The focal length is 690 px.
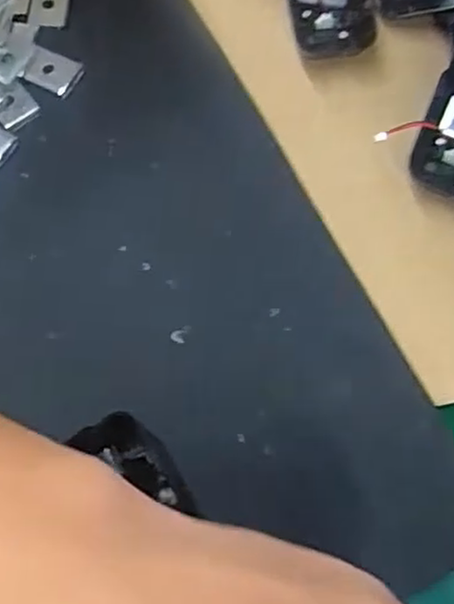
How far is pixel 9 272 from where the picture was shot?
0.32 meters

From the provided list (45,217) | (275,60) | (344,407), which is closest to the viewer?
(344,407)

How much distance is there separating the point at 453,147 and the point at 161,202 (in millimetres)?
146

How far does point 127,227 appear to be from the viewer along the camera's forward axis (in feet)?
1.05

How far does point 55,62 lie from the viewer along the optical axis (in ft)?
1.14

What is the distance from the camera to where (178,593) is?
5.97 inches

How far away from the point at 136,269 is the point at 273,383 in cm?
8.1

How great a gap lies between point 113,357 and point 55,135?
114 millimetres

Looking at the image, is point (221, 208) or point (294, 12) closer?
point (221, 208)

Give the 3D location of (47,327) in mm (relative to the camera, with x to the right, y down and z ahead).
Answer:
(-80, 11, 310)

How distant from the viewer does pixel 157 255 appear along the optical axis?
318mm

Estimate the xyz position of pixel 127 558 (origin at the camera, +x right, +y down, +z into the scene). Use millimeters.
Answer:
(-22, 56, 157)

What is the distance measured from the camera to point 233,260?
316 mm

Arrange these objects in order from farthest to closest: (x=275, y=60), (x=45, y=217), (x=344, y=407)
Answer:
(x=275, y=60) > (x=45, y=217) > (x=344, y=407)

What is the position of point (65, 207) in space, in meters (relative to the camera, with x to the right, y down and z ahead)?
(-0.076, -0.045, 0.326)

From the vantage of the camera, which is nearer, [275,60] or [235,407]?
[235,407]

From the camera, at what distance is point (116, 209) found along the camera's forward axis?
1.060ft

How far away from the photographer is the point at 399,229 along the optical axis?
1.073 ft

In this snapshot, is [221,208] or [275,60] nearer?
[221,208]

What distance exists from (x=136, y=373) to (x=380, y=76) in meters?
0.20

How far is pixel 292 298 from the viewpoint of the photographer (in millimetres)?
311

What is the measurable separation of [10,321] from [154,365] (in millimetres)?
68

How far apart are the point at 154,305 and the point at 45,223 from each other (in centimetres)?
6.7
